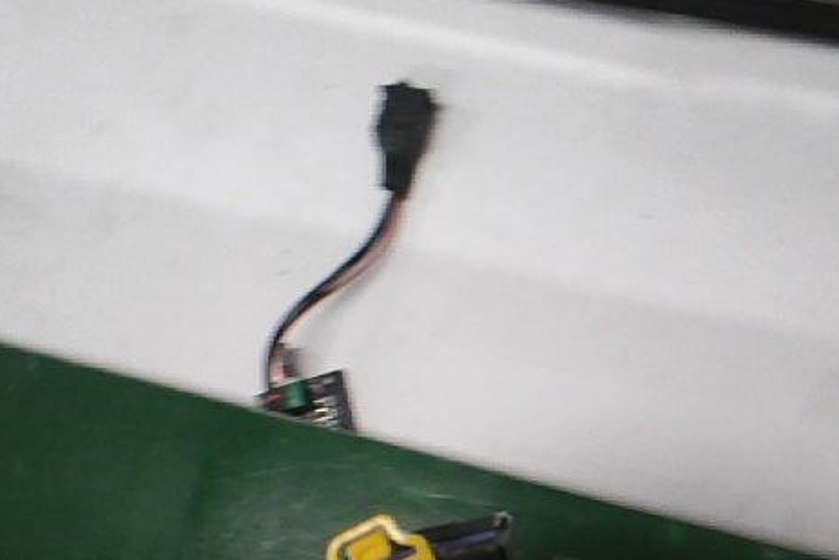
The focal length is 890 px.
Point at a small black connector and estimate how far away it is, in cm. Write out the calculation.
Location: (406, 116)
Opposite edges: (385, 187), (413, 88)
Span in the image = √((413 - 385)² + (187 - 88)²) = 103 px
Real span ≈ 3.6 cm
Distance = focal length · real span / span in the image = 890 · 3.6 / 103 = 31.1 cm
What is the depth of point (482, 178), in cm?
32.4
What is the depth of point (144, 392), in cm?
26.6
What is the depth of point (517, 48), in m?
0.328
